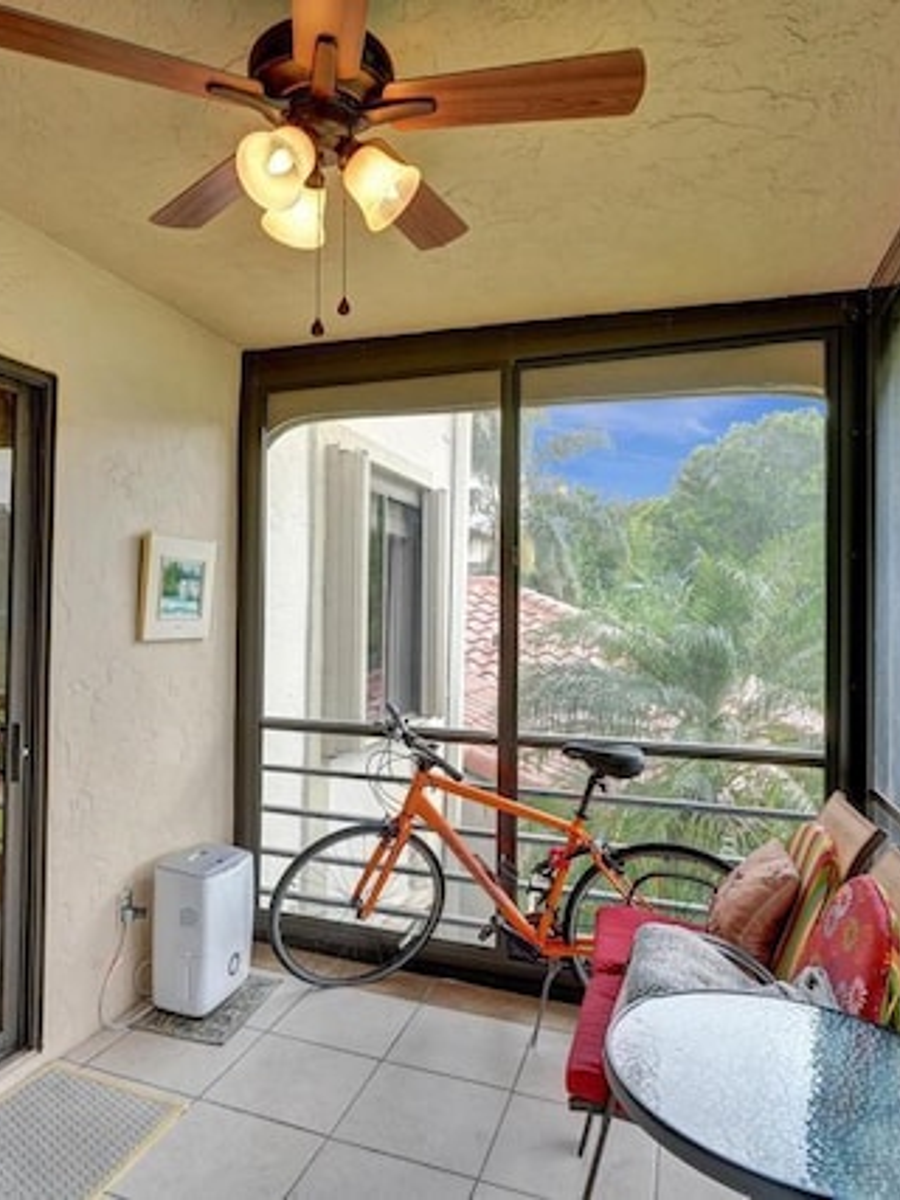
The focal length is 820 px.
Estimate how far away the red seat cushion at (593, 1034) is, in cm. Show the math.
Endpoints: (601, 972), (586, 1110)
Actual size ≈ 30.2 cm
Size in the image = √((601 − 586)² + (1110 − 972)²) = 139 px
Depth = focal length × actual size ÷ size in the image = 820 × 30.2 ÷ 139 = 178.2 cm
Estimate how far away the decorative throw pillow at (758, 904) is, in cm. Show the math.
Endpoints: (779, 840), (737, 949)
Actual size ≈ 31.5 cm
Size in the image = √((779 − 737)² + (949 − 840)²) = 117 px
Depth = focal length × actual size ÷ size in the image = 820 × 31.5 ÷ 117 = 220.8 cm
